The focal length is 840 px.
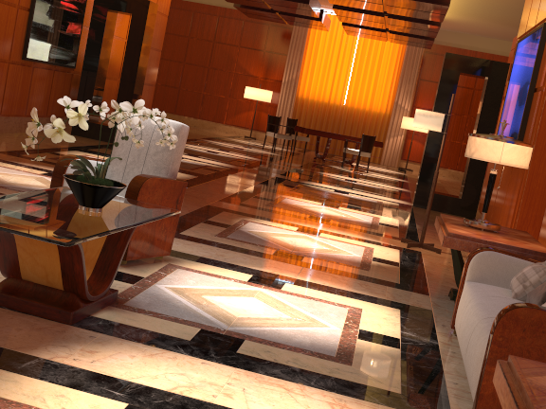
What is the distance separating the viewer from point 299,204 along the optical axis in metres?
10.8

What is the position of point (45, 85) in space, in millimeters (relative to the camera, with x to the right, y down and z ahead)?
(-3660, -1918, 13312)

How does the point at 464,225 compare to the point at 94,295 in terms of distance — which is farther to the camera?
the point at 464,225

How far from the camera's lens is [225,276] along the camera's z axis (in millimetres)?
5712

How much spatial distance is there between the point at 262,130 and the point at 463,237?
20.2 meters

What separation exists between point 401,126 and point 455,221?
18.0 meters

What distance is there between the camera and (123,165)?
588 cm

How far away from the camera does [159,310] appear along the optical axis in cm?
456

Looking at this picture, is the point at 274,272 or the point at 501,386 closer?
the point at 501,386

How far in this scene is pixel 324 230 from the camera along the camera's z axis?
889 cm

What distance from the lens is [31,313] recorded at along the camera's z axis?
4.02 meters

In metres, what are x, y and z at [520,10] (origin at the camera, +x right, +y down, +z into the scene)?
(5.40, -4.24, 18.57)

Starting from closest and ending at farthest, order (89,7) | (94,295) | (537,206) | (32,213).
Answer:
(32,213) < (94,295) < (537,206) < (89,7)

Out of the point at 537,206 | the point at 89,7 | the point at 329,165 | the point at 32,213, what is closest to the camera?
the point at 32,213

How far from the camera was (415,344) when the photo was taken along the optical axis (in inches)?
196

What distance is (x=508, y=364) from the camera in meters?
2.62

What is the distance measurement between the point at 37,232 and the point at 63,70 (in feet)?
36.0

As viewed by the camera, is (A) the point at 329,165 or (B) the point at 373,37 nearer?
(A) the point at 329,165

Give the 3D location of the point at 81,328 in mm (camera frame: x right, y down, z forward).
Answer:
(-907, 591, 3960)

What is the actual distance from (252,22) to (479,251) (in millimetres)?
20929

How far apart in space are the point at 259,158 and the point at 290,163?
31.1 inches

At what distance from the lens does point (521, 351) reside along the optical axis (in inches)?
143

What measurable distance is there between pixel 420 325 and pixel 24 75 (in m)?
8.84
